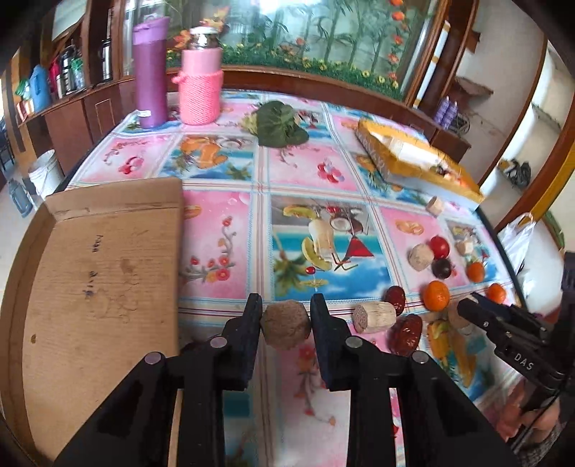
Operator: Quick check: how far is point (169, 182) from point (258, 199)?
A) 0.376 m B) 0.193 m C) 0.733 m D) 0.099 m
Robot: D
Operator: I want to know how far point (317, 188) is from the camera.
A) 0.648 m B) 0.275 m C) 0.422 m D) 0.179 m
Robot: B
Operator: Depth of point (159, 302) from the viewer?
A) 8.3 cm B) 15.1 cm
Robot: B
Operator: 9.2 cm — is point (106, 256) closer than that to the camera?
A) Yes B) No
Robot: B
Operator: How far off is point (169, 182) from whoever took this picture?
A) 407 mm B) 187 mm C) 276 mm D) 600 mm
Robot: B
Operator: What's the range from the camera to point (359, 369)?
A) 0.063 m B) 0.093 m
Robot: A
